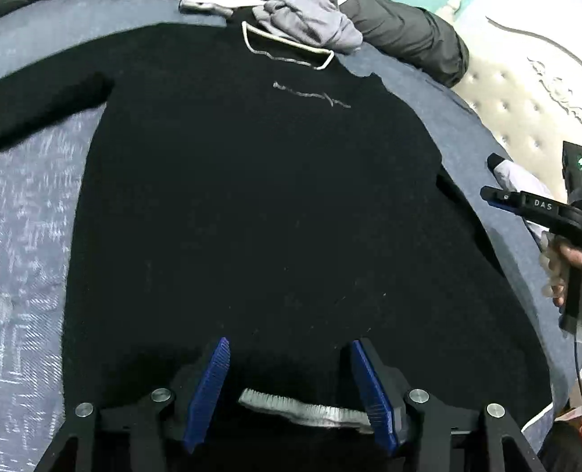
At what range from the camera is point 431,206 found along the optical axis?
0.881ft

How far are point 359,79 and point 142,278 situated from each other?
440 mm

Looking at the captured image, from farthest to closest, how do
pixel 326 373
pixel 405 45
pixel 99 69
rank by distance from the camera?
pixel 405 45 → pixel 99 69 → pixel 326 373

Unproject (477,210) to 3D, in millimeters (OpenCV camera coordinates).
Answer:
(311, -51, 385)

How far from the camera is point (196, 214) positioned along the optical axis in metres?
0.152

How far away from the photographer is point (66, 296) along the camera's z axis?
0.327 feet

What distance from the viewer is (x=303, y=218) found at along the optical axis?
0.594ft

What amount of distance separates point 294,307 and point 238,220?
0.060 m

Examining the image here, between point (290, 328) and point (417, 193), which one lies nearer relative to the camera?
point (290, 328)

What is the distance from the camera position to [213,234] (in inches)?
5.88

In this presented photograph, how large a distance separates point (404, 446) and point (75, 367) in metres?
0.133

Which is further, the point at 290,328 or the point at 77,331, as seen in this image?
the point at 290,328

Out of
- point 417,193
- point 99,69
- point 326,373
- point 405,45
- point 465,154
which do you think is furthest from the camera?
point 405,45

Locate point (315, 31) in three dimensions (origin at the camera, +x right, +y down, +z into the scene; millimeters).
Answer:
(50, -422, 449)

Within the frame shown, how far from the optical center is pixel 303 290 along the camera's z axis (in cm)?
15.4

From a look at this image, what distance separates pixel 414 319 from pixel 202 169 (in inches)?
6.95

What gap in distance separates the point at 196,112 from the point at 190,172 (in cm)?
6.6

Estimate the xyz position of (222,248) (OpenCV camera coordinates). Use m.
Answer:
(-0.038, 0.006, 0.147)

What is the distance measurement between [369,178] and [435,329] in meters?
0.142

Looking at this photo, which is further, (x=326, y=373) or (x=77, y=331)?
(x=326, y=373)

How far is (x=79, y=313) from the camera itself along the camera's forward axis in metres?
0.099

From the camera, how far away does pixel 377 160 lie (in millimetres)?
268

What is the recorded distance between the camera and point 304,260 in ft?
0.539
